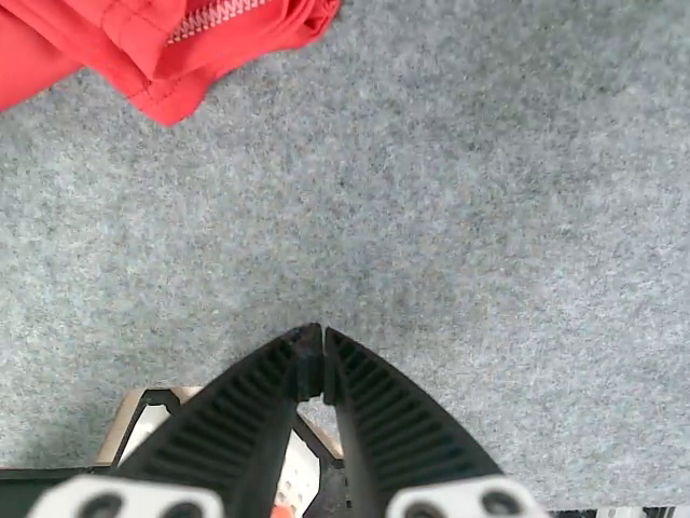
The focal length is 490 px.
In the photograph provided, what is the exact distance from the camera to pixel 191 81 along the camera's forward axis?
0.583ft

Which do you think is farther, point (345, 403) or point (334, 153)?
point (334, 153)

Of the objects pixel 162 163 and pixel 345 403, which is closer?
pixel 345 403

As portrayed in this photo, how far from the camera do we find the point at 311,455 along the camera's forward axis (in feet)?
0.841

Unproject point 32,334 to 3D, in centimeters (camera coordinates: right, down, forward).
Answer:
(-15.2, 3.9, 24.2)

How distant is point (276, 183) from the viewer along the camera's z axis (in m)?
0.213

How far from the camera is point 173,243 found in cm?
22.4

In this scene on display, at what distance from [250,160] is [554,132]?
0.419 ft

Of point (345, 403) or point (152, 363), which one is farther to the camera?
point (152, 363)

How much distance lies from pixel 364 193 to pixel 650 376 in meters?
0.172

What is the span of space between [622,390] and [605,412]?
15 millimetres

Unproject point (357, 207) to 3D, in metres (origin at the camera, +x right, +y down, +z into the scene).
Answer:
(0.008, -0.021, 0.216)

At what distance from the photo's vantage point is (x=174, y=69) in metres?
0.166

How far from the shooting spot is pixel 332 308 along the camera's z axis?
234 millimetres

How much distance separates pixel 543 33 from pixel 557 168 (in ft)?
0.177

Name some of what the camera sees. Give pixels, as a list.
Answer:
- red shirt [163,55]

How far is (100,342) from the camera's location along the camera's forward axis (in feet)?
0.799

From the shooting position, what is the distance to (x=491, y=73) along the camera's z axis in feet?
0.640
